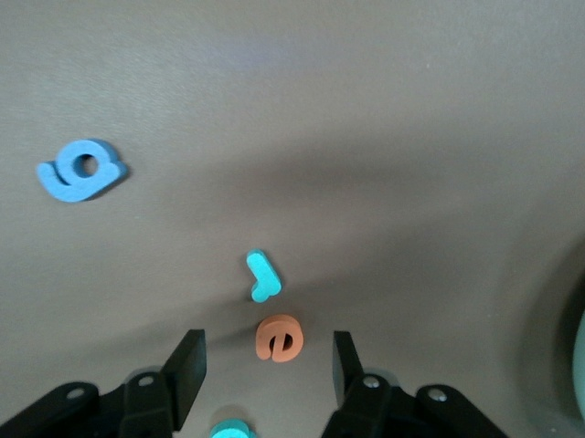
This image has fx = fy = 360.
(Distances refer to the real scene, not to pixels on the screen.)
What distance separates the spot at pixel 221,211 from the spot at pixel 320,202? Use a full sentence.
Between the spot at pixel 221,211 and the spot at pixel 320,202, the distance is 0.051 m.
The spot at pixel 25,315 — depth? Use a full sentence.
From where the picture was taken, the spot at pixel 25,315 is about 0.180 m away.
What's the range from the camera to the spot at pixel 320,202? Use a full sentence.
From the lens, the spot at pixel 320,202 is about 0.184 m away.
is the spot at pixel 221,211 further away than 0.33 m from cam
No
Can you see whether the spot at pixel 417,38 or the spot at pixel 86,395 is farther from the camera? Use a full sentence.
Of the pair the spot at pixel 417,38 and the spot at pixel 86,395, the one farther out is the spot at pixel 417,38.
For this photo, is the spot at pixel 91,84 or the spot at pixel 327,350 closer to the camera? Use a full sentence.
From the camera's viewpoint, the closer of the spot at pixel 91,84 and the spot at pixel 327,350 is the spot at pixel 91,84.
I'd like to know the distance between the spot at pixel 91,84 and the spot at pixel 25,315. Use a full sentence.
Measured point to point, the spot at pixel 91,84 and the spot at pixel 25,315 are 0.122 m apart.
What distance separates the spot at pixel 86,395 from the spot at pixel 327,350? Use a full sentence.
The actual distance between the spot at pixel 86,395 and the spot at pixel 327,350 is close to 0.130 m.
